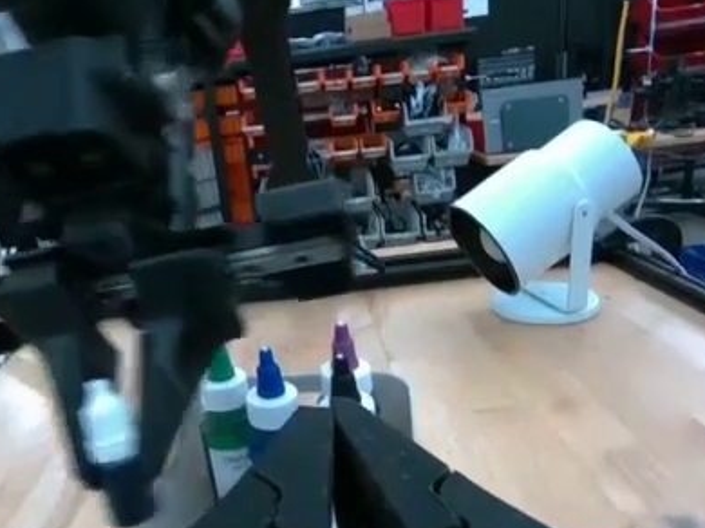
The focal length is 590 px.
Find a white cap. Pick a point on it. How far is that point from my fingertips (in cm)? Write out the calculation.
Where the fingertips would meet: at (329, 419), depth: about 10.9 cm
White cap: at (107, 414), depth: about 19.8 cm
Forward = object depth - fingertip depth = 19.8 - 10.9 = 8.9 cm
Right of the fingertips: about -6.6 cm
Down from the fingertips: about 1.4 cm
Straight-line distance = sqrt(forward^2 + right^2 + down^2) = sqrt(8.9^2 + (-6.6)^2 + 1.4^2) = 11.2 cm
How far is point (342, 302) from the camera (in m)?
0.695
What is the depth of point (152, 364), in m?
0.204
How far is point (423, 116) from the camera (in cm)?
213.1
